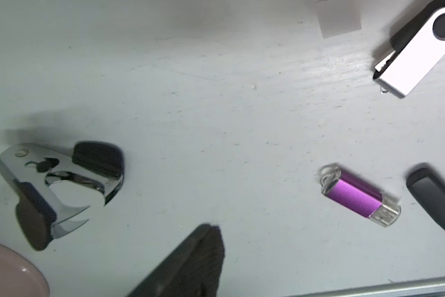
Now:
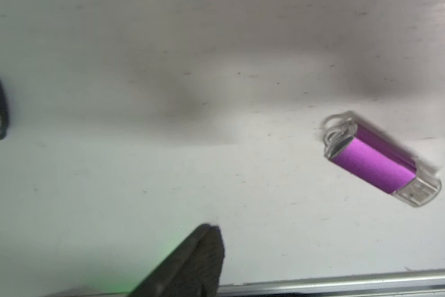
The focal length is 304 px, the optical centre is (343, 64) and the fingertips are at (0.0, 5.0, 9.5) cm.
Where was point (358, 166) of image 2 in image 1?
[344, 198]
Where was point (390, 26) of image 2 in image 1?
[355, 112]
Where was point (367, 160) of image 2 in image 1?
[349, 194]
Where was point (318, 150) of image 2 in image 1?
[317, 189]
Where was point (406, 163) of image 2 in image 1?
[375, 195]
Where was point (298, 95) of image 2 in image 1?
[303, 154]
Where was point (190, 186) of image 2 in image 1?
[231, 218]
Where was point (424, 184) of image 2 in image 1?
[388, 209]
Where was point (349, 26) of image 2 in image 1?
[331, 113]
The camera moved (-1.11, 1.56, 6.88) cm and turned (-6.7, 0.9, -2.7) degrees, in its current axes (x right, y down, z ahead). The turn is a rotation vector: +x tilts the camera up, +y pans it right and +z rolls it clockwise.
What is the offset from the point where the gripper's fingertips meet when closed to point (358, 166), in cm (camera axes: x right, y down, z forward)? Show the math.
In image 1: (344, 198)
Lens distortion: small
Corrected for the turn = (344, 198) rotated by (6.7, -0.9, 2.7) degrees = (334, 157)
Disparity in x = 334 - 358 = -24 px
Pixels from centre = 334 - 343 = -9 px
Depth = (focal length * move right - pixels from centre * move ahead) / disparity = (304 * (-1.11) - (-9) * 6.88) / (-24) = (-337.44 - (-61.92)) / (-24) = -275.52 / (-24) = 11.5 cm
Right of the camera ~ 0.6 cm
Down from the camera ~ 3.6 cm
From the fingertips = (right, down, depth) - fingertips = (0.6, 3.6, 11.5) - (0.0, 5.0, 9.5) = (0.6, -1.4, 2.0) cm
Between the fingers? no
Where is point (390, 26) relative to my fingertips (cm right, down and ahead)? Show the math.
In image 1: (355, 112)
Lens distortion: small, but non-square pixels can throw off triangulation
Depth ~ 9.1 cm
Right of the camera = (x - centre x) * depth / focal length = (390 - 343) * 9.1 / 304 = 1.4 cm
Down from the camera = (y - centre y) * depth / focal length = (26 - 64) * 9.1 / 304 = -1.1 cm
From the fingertips = (right, down, depth) - fingertips = (1.4, -1.1, 9.1) - (0.0, 5.0, 9.5) = (1.4, -6.1, -0.4) cm
Between the fingers? no
